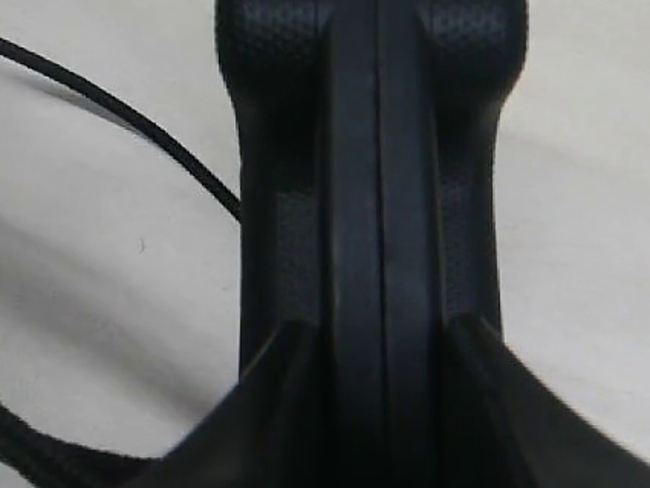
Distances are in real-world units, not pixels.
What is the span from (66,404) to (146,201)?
0.09 metres

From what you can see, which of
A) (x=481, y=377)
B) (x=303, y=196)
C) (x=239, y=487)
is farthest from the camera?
(x=303, y=196)

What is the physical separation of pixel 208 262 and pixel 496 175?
0.13 metres

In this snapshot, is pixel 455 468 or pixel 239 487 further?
pixel 455 468

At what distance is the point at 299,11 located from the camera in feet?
0.40

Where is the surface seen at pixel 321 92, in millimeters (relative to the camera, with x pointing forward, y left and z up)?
(122, 1, 25)

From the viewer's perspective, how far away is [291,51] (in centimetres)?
12.4

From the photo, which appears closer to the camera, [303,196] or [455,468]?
[455,468]

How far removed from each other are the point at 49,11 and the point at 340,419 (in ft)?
1.00

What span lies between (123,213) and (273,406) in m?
0.26

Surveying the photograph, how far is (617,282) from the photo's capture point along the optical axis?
0.33 metres

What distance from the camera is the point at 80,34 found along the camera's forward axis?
350mm

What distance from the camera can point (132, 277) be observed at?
0.33m

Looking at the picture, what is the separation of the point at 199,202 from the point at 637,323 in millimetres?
197

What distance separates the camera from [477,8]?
0.403 feet

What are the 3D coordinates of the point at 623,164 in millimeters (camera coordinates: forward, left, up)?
(337, -135, 36)

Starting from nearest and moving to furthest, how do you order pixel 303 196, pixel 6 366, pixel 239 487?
pixel 239 487
pixel 303 196
pixel 6 366

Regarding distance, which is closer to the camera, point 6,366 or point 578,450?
point 578,450

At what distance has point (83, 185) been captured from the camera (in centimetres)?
33.8

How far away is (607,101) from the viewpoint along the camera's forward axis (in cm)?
34.2

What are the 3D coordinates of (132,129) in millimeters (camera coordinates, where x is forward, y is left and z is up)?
(343, 87, 52)

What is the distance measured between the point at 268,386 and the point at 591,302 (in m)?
0.26

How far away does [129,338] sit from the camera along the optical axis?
12.81 inches
